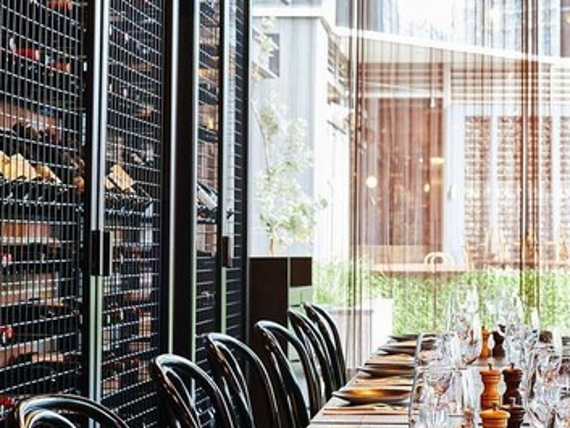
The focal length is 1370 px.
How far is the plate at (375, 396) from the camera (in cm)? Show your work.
Opposite edges: (331, 396), (408, 398)
Physical size ≈ 21.6 cm
Apparent size = sqrt((408 - 331)^2 + (398 - 396)^2) = 77 px
Distance = focal length * physical size / apparent size = 1370 * 21.6 / 77 = 384.3 cm
